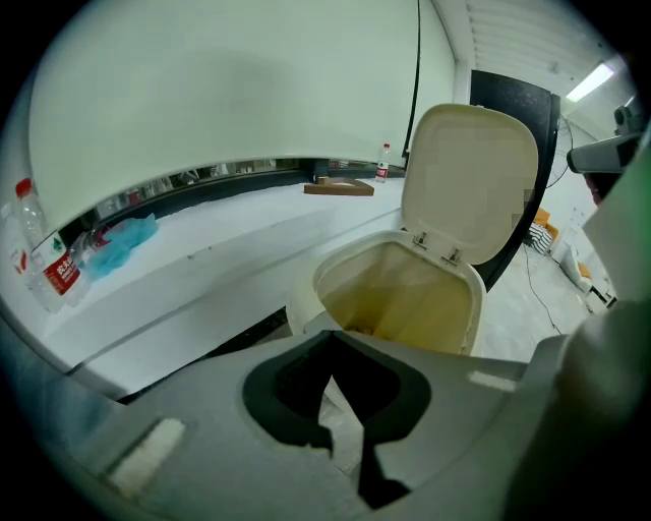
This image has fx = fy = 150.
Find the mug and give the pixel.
I don't see any mug in this image.
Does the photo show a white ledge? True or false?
true
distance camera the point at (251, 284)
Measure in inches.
13.0 inches
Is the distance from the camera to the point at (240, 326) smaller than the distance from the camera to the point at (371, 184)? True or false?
true
